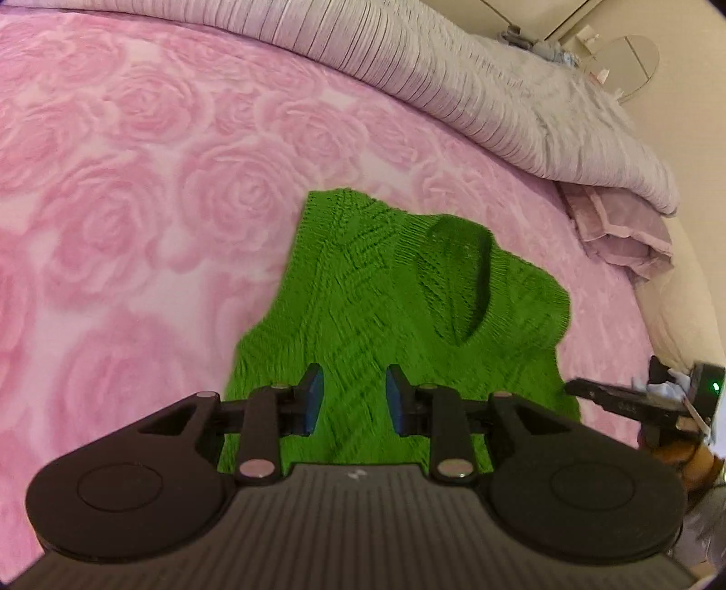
The point at (228, 287) and the point at (301, 35): distance, in centimetres? Reply in plain English. Answer: Approximately 36.9 centimeters.
Range to the point at (445, 256), in centimetres? Reply in plain English. Answer: 31.1 centimeters, roughly.
closer one? the point at (301, 35) / the point at (136, 119)
Reply in plain English. Answer: Should be the point at (136, 119).
Looking from the camera, how much further away is the point at (636, 191) than the point at (350, 427), in centimetres? Reply in plain English. Answer: Roughly 39.2 centimeters farther from the camera.
Could you estimate how far the point at (228, 287) is from the camera, in centimetres? Reply in plain English. Answer: The point at (228, 287) sits about 22.0 centimeters away.
